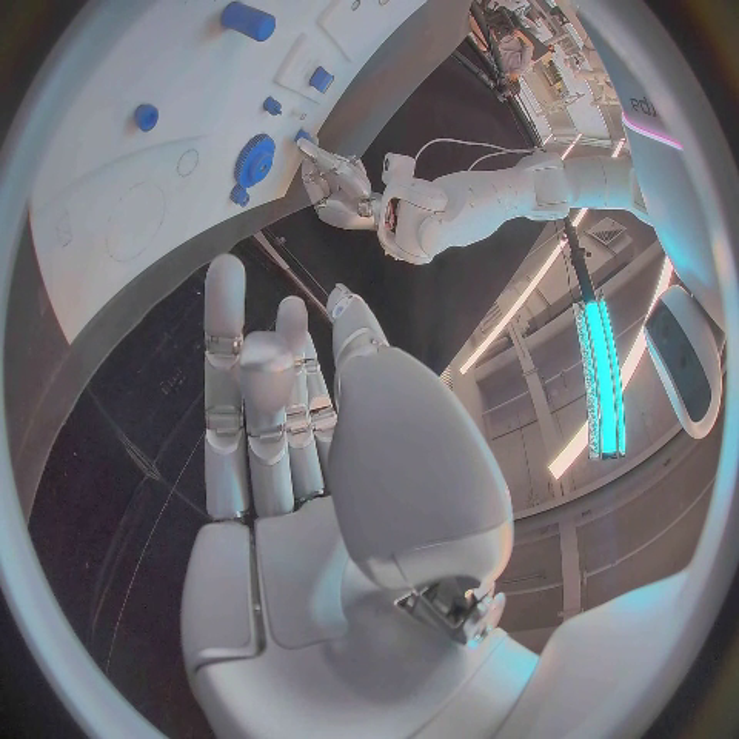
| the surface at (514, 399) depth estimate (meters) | 2.4 |
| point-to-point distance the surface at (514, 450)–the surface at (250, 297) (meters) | 3.0 |
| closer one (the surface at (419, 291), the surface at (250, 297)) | surface at (250, 297) |
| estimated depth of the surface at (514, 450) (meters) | 2.2 |
